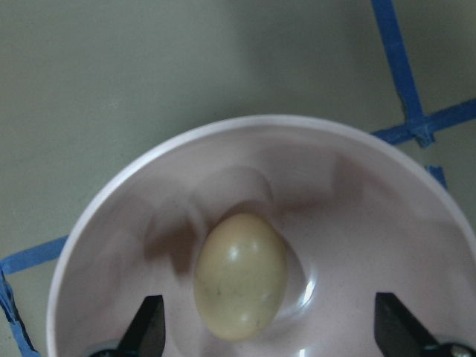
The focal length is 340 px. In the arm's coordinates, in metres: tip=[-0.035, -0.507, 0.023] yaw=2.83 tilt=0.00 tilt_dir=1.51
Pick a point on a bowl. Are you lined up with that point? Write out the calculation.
Bowl: pixel (367, 223)
Going straight down, the gripper lands at: (266, 303)
Error right in the image ≈ 0.050 m
Error up in the image ≈ 0.035 m
Image right, in the arm's axes = (cos(yaw), sin(yaw)) = (cos(2.83), sin(2.83)) = (-0.952, 0.307)
Image up, in the arm's axes = (-sin(yaw), cos(yaw)) = (-0.307, -0.952)
Move = error right × image right + error up × image up = 0.050 × (-0.952, 0.307) + 0.035 × (-0.307, -0.952) = (-0.058, -0.018) m
New position = tip + move = (-0.035, -0.507) + (-0.058, -0.018) = (-0.093, -0.525) m
Distance to move = √((-0.058)² + (-0.018)²) = 0.061 m
Lined up (within 0.02 m)? 0.061 ≥ 0.02, so no
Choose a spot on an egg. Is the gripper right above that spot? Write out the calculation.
Egg: pixel (240, 279)
Going straight down, the gripper lands at: (266, 303)
Error right in the image ≈ -0.012 m
Error up in the image ≈ 0.016 m
Image right, in the arm's axes = (cos(yaw), sin(yaw)) = (cos(2.83), sin(2.83)) = (-0.952, 0.307)
Image up, in the arm's axes = (-sin(yaw), cos(yaw)) = (-0.307, -0.952)
Move = error right × image right + error up × image up = -0.012 × (-0.952, 0.307) + 0.016 × (-0.307, -0.952) = (0.007, -0.019) m
New position = tip + move = (-0.035, -0.507) + (0.007, -0.019) = (-0.028, -0.526) m
Distance to move = √(0.007² + (-0.019)²) = 0.02025 m
Lined up (within 0.02 m)? 0.02025 ≥ 0.02, so no
